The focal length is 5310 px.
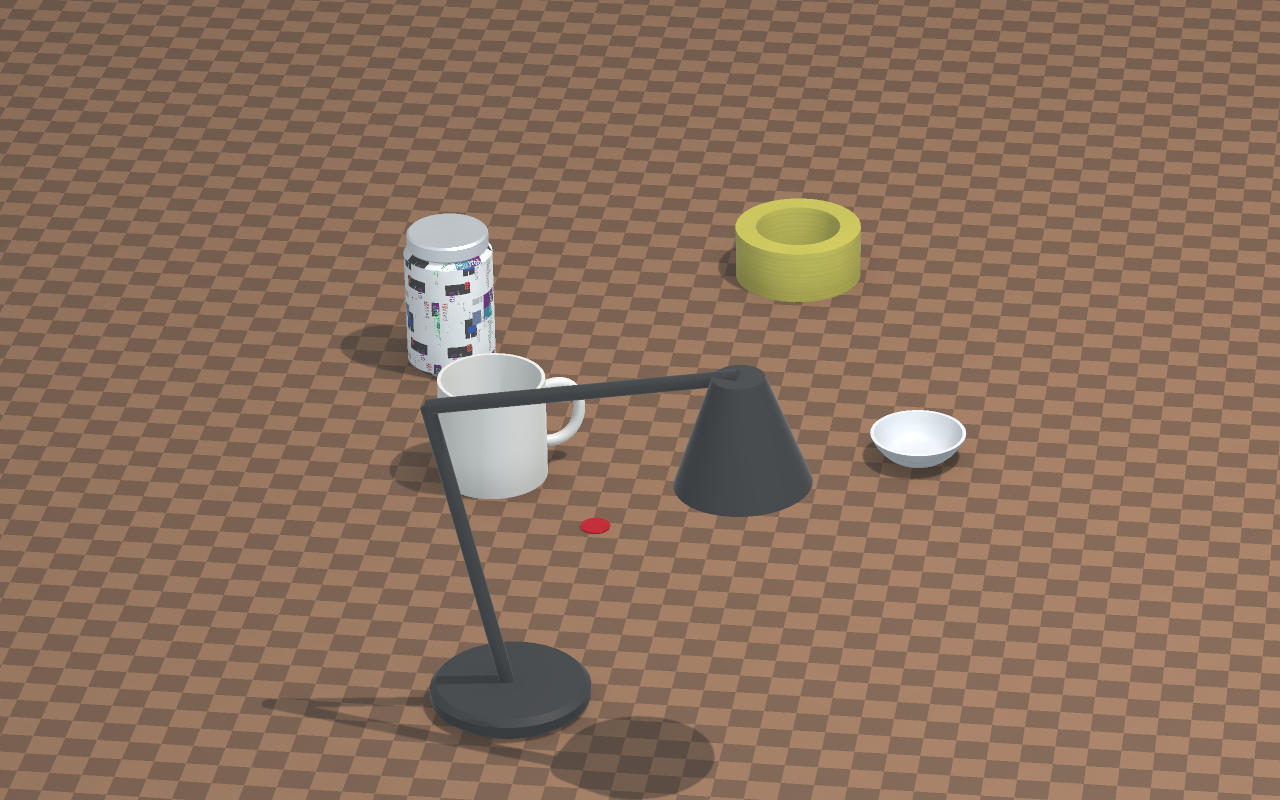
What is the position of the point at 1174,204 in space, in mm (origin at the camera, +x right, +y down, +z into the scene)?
(495, -181, 4911)

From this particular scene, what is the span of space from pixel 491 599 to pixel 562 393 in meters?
0.34

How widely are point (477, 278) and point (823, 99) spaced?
646 mm

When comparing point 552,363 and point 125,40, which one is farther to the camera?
point 125,40

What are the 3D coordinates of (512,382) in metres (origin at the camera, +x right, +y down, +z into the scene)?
(-0.108, -0.015, 4.486)

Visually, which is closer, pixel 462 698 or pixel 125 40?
pixel 462 698

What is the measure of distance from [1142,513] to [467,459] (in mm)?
563

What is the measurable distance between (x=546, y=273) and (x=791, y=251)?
0.765 feet

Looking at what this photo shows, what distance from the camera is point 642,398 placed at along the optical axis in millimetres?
4595

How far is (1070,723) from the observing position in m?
4.12

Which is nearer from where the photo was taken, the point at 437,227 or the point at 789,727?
the point at 789,727

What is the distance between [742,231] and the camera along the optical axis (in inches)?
187.77

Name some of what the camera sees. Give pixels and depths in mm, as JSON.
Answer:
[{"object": "mug", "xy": [503, 435], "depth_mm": 4416}, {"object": "coin", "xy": [595, 525], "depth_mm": 4397}]

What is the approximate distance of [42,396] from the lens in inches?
181.79

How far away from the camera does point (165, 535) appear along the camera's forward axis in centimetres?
439.9

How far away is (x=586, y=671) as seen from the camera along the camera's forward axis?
4169mm

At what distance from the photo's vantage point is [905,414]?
451.6 cm

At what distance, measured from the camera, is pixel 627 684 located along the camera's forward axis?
4.18m
